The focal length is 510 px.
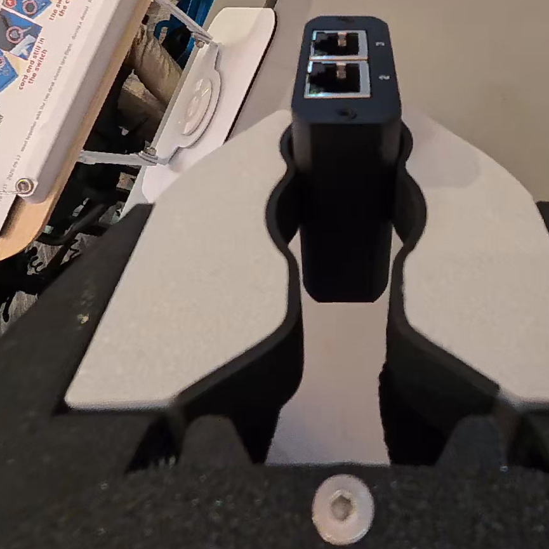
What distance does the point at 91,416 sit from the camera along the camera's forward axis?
0.071m

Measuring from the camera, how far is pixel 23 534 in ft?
0.200

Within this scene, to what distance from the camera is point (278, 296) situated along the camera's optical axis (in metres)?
0.079

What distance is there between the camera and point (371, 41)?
4.14 inches

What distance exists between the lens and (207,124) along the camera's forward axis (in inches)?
18.85

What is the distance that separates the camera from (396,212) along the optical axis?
0.341ft

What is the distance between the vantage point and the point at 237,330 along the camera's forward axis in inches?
2.98

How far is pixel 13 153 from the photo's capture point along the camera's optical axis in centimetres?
39.0

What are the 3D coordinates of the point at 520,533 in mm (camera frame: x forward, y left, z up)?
(51, -24, -23)

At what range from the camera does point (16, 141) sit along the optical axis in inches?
15.25
